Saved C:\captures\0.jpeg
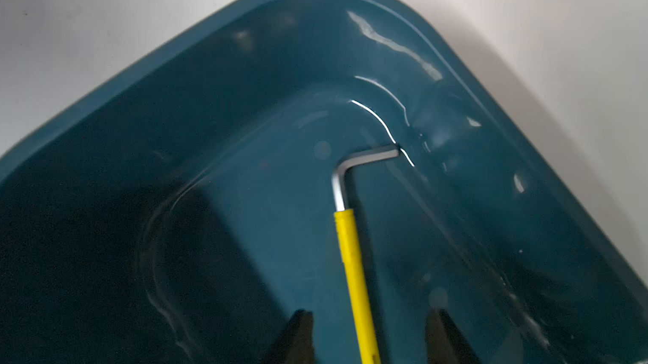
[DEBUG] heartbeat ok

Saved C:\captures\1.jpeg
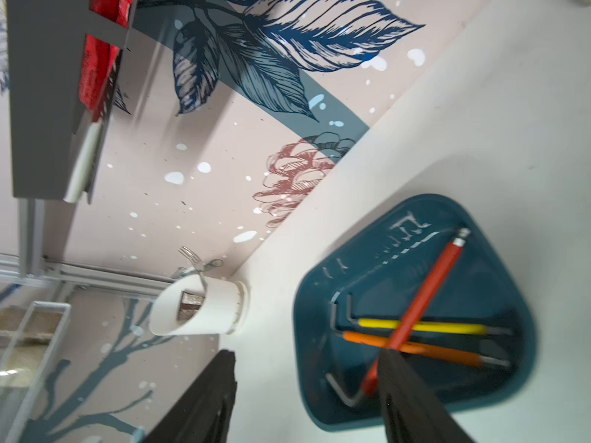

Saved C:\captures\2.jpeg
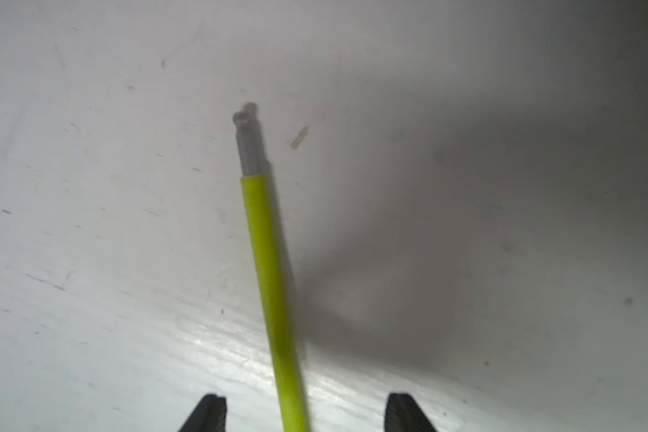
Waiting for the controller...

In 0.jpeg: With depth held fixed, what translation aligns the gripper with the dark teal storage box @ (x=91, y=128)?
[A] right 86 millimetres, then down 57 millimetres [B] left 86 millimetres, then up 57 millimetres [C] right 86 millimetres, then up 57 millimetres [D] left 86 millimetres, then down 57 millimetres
B
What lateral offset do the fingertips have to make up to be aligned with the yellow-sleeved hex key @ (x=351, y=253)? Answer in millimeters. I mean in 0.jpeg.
Left 8 millimetres.
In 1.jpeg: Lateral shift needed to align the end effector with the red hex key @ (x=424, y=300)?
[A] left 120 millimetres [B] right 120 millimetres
B
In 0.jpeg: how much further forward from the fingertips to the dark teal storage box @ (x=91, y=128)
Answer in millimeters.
19 millimetres.
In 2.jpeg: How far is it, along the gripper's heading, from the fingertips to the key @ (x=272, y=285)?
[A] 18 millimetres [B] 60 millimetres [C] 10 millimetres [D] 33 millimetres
D
